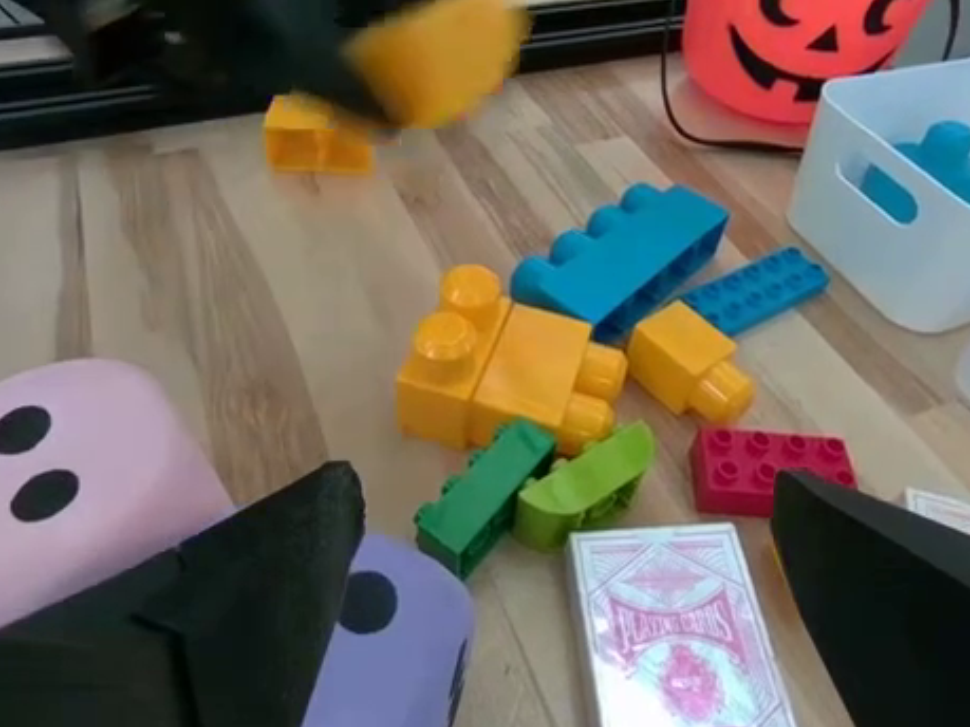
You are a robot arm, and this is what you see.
Input: From the camera's point of view, which way should the gripper move to get away from the pink-and-white card at column 679, row 658, right or left?
Output: left
Input: From the camera's view, is it false that the chunky blue plastic block at column 618, row 267 is to the right of the gripper?
Output: no
Input: Nudging the chunky blue plastic block at column 618, row 267 sideways with fingers on its left side in the camera's view: away from the gripper or toward the gripper?
Output: away from the gripper
